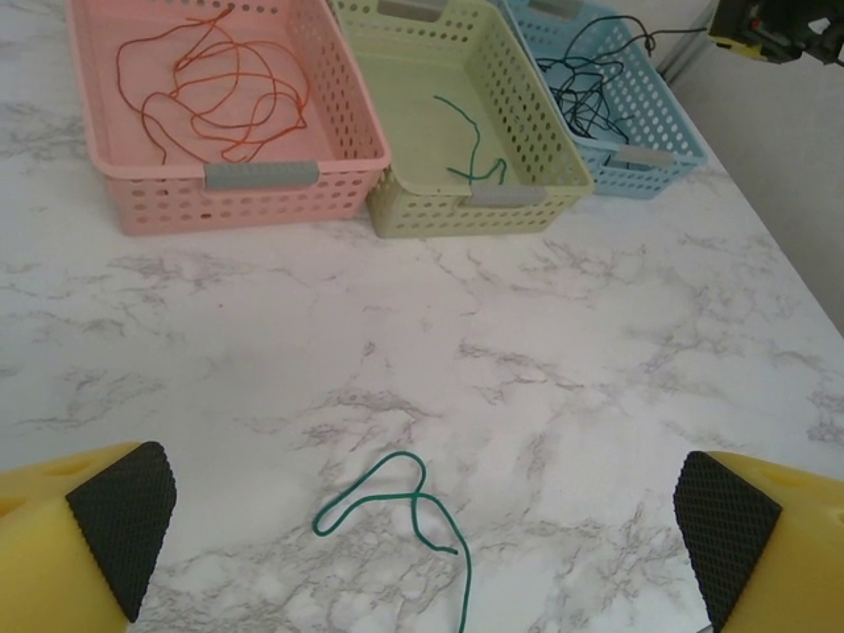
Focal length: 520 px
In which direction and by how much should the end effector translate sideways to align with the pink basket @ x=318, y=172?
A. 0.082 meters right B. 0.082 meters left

B. 0.082 meters left

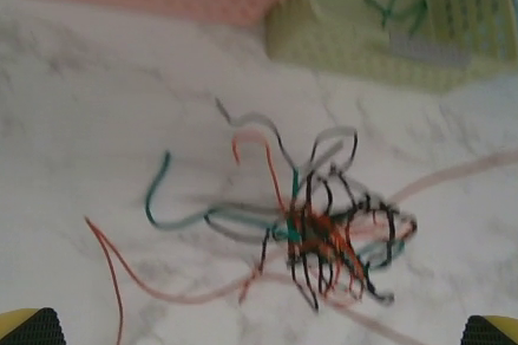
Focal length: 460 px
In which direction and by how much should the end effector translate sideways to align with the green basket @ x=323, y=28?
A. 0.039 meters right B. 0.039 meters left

A. 0.039 meters right

